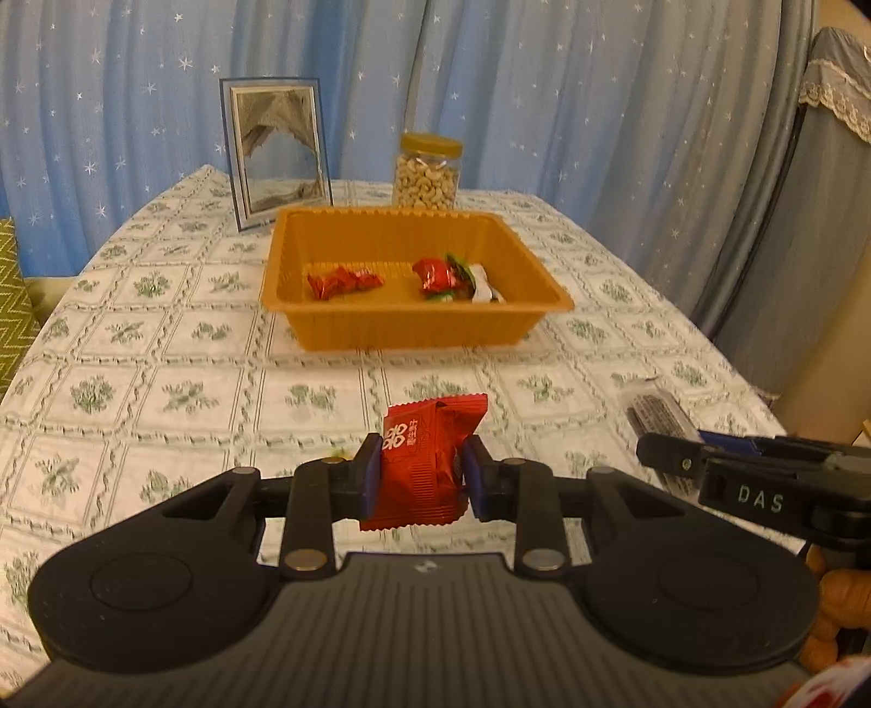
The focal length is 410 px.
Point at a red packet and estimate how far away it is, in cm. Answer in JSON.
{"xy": [422, 488], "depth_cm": 13.3}
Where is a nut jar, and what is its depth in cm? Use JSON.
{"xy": [428, 163], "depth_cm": 54.7}
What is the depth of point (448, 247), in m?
0.50
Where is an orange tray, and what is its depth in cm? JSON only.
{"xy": [316, 239], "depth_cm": 45.7}
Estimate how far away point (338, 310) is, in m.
0.30
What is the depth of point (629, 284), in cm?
56.0
